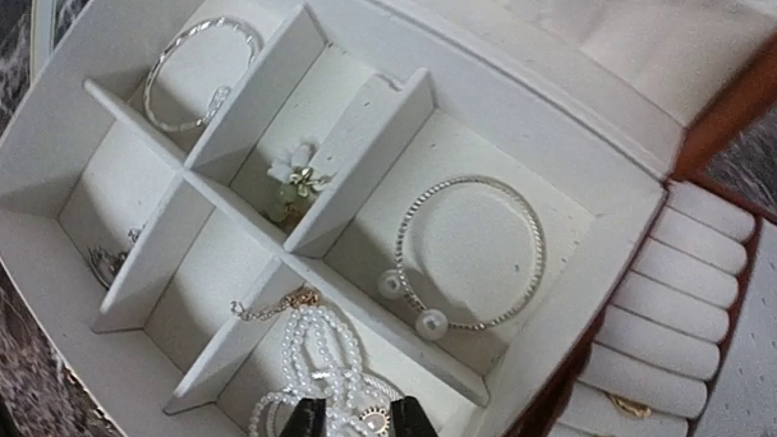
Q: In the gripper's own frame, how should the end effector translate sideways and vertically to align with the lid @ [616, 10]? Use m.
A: 0.067 m right and 0.090 m up.
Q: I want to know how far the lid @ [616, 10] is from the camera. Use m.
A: 0.093 m.
